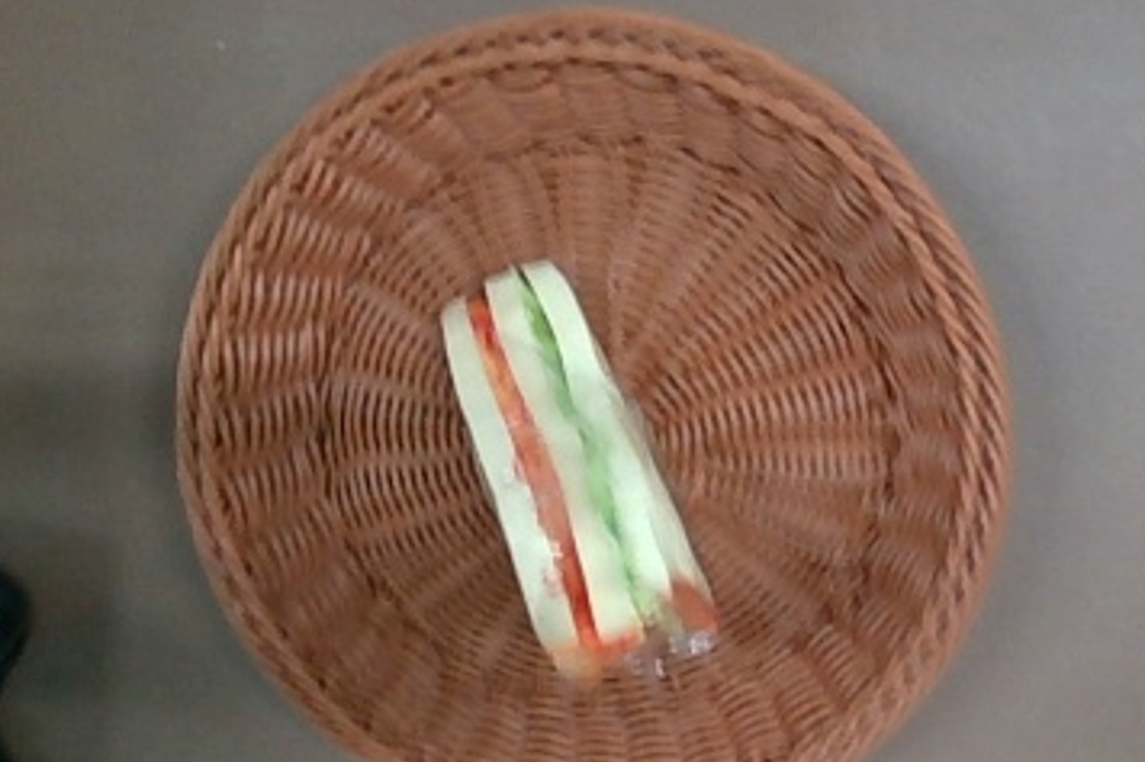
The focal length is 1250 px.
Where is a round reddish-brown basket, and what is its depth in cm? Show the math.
Location: (776, 284)
Edge pixels: (178, 426), (1008, 426)
Apparent size = 1008 − 178 = 830 px
Physical size ≈ 28.8 cm
Depth = focal length × physical size / apparent size = 1250 × 28.8 / 830 = 43.4 cm
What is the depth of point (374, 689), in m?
0.479
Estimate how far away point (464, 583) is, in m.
0.490
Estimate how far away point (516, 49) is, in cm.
40.1
